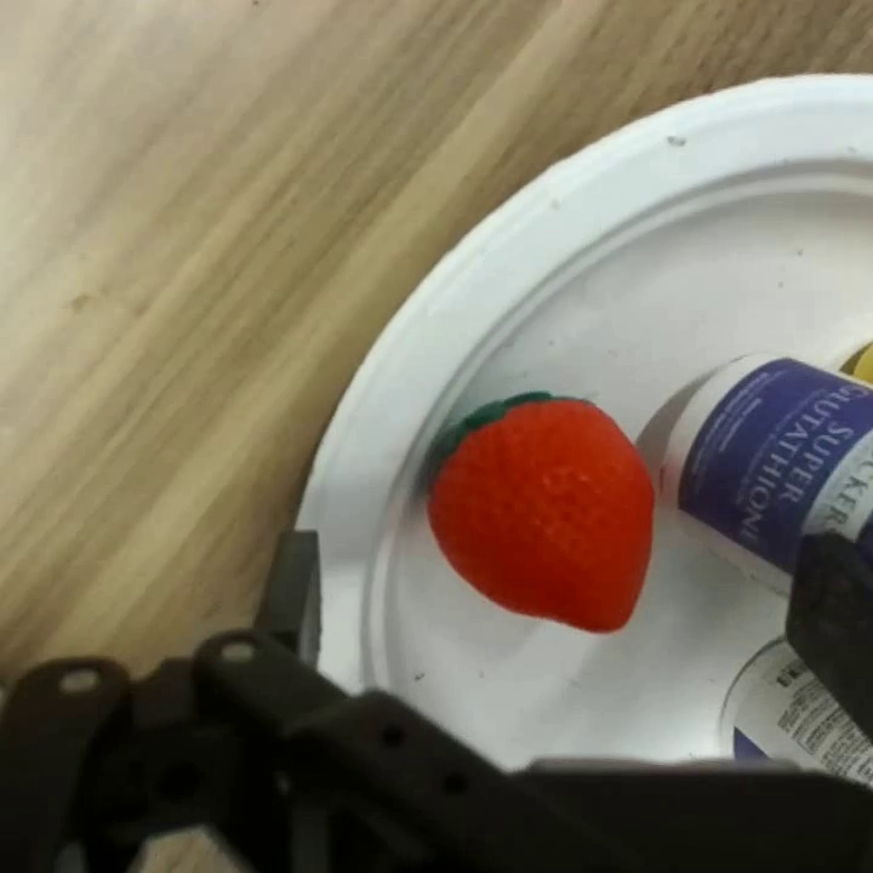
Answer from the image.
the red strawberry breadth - 4.2 cm
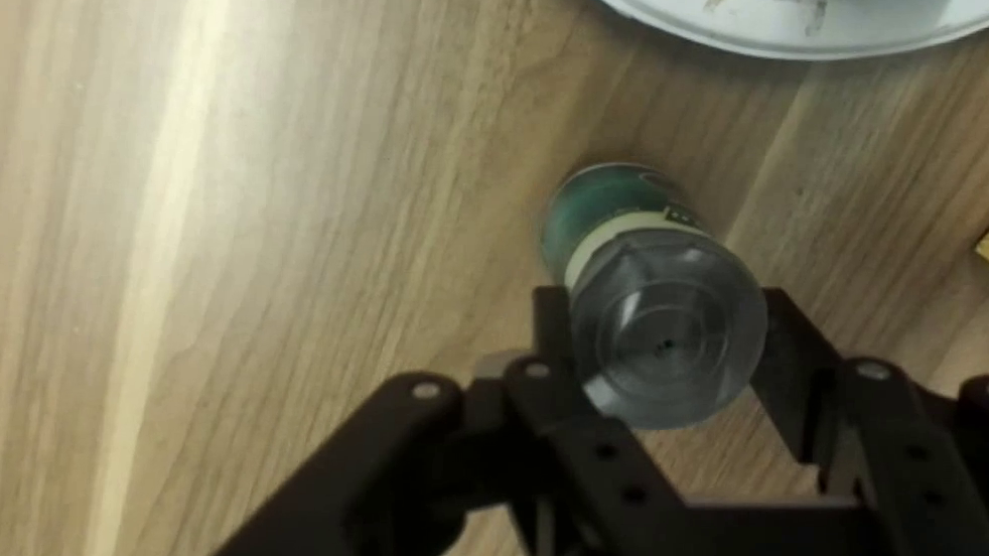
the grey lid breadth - 4.0 cm
